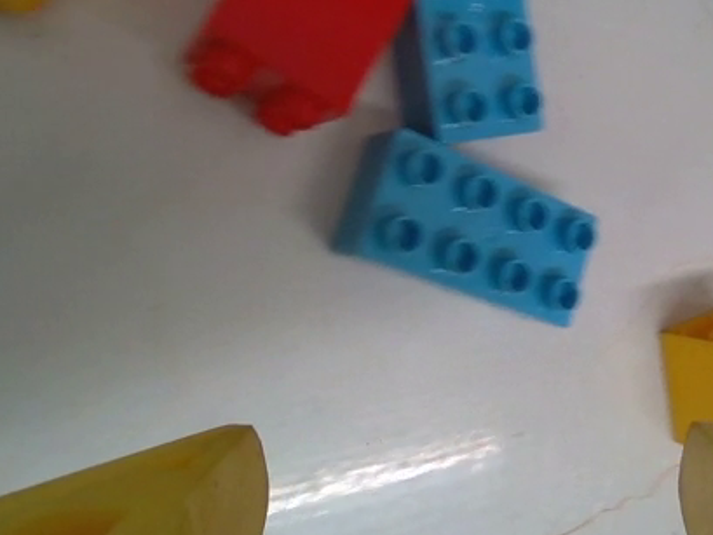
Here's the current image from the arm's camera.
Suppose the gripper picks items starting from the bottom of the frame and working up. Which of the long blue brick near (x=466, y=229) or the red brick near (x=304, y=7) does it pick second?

the red brick

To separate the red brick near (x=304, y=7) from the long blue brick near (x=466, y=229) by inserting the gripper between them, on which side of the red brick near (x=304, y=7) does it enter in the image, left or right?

right

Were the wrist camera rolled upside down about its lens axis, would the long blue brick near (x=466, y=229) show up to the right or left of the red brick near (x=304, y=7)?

left

